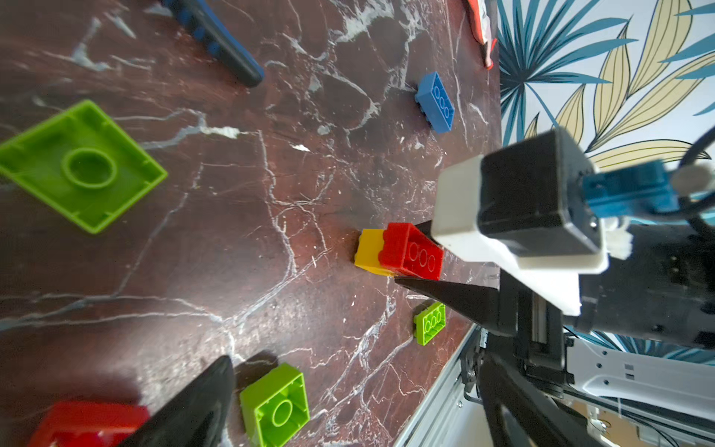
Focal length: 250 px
### Please tell me the depth of the small yellow plastic brick near 371,244 as seen from the camera. Give it in centimetres.
21.5

### how long the blue brick near 435,104 in real life
Give it in centimetres.
7.0

